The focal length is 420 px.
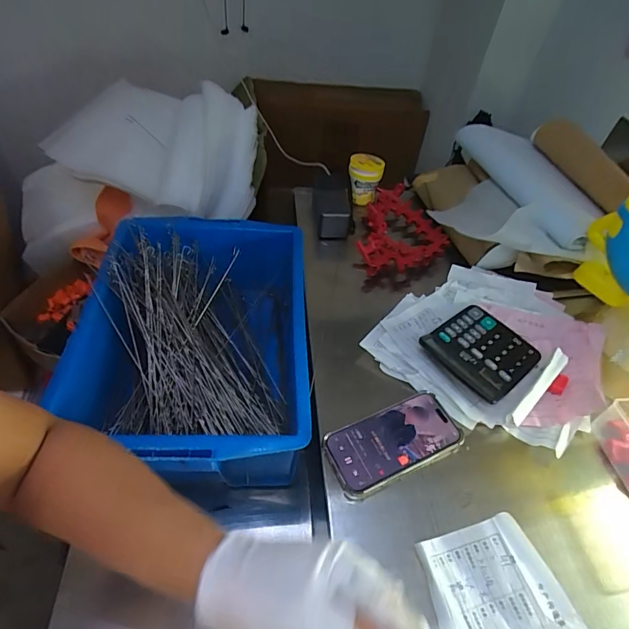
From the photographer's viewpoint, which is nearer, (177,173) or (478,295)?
(478,295)

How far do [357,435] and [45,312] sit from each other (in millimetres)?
895

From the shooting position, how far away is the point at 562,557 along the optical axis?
42.1 cm

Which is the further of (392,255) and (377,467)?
(392,255)

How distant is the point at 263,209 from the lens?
4.125 feet

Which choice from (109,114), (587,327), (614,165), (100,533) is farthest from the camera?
(109,114)

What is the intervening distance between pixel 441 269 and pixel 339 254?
181 millimetres

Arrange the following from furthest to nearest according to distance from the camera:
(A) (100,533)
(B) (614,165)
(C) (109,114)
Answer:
1. (C) (109,114)
2. (B) (614,165)
3. (A) (100,533)

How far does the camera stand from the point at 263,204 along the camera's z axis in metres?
1.248

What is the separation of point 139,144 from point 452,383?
93.3cm

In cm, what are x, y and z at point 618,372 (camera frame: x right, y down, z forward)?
(39.5, 7.6, 54.5)

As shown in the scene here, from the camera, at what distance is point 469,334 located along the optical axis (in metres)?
0.564

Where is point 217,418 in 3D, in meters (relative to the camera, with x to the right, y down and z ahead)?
(-0.131, 0.140, 0.565)

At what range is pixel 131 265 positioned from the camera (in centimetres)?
62.2

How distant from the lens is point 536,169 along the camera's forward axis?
88.3 cm

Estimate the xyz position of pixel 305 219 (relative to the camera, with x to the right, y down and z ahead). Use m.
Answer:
(-0.017, -0.190, 0.833)

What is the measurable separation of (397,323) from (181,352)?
30.3cm

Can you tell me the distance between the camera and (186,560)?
0.263 meters

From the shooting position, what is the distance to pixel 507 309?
2.015ft

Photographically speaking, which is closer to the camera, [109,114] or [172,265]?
[172,265]

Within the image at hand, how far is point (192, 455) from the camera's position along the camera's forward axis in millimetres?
450

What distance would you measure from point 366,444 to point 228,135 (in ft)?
2.573

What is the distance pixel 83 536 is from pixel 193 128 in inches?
35.40
